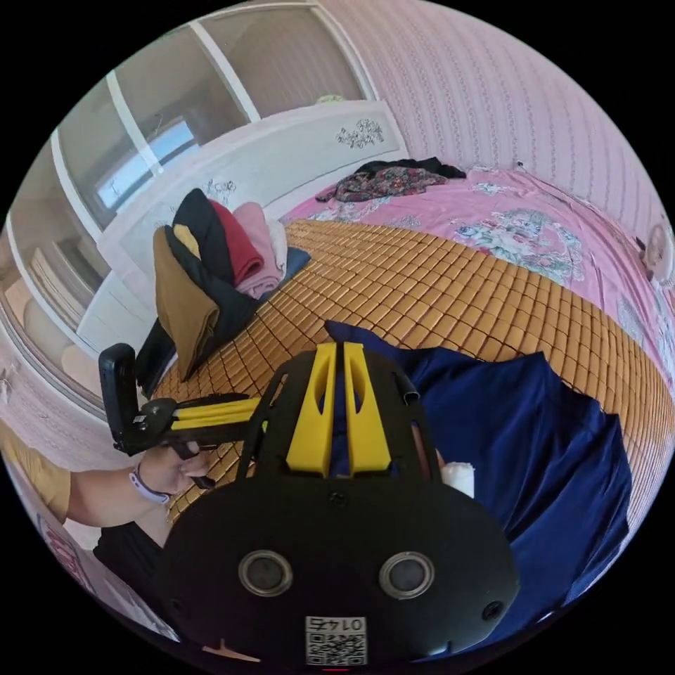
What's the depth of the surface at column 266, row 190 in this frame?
0.724 m
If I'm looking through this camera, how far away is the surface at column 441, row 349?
0.214 m
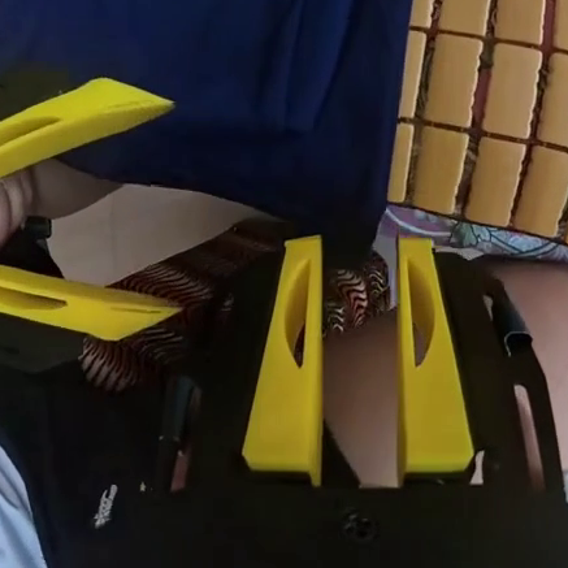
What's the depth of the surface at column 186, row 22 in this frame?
0.162 m
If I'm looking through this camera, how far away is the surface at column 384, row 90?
0.132 m
